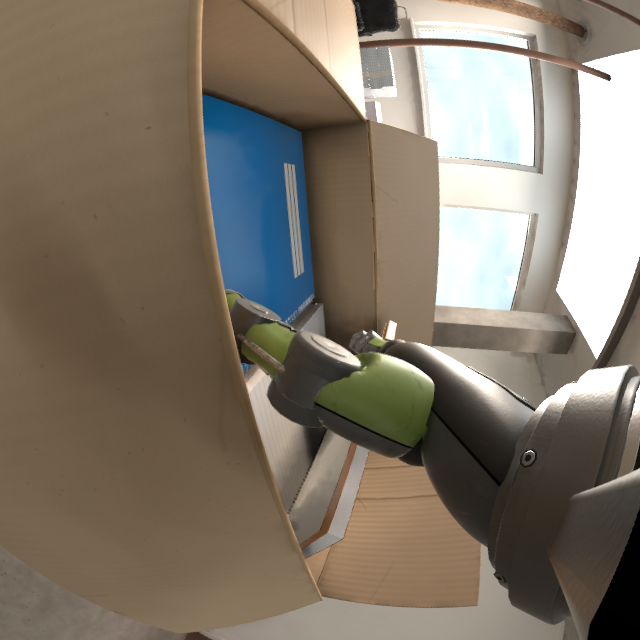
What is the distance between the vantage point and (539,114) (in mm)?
1601

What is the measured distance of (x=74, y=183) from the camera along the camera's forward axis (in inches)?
1.53

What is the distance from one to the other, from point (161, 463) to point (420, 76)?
2.88 m

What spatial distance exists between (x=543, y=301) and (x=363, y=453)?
3.55 meters

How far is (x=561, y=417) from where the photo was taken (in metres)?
0.04

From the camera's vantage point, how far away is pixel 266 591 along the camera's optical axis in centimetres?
14.0

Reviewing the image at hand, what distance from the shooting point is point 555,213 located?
2035 millimetres

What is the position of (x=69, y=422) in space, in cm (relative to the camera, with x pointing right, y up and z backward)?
(-6.9, -2.8, -5.4)

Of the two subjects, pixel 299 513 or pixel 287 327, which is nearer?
pixel 287 327

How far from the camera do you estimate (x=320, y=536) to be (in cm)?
13.0

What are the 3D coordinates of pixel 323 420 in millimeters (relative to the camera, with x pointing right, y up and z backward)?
(1, -29, -79)

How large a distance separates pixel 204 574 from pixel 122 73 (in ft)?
0.68

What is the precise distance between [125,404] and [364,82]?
160.8 centimetres

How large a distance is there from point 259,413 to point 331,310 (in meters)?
0.19

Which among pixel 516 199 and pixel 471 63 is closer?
pixel 516 199

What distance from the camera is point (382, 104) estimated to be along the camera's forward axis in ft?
6.68

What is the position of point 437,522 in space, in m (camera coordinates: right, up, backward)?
(0.132, -0.227, -0.245)

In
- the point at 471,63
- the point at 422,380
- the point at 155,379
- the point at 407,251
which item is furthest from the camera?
the point at 471,63

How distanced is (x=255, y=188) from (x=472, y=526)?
0.25m

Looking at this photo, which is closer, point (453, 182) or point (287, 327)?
point (287, 327)

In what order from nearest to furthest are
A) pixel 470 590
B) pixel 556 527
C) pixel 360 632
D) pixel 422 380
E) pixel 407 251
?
pixel 556 527, pixel 422 380, pixel 470 590, pixel 407 251, pixel 360 632

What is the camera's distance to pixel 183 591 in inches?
4.16

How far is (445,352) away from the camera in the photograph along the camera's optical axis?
127.07 inches
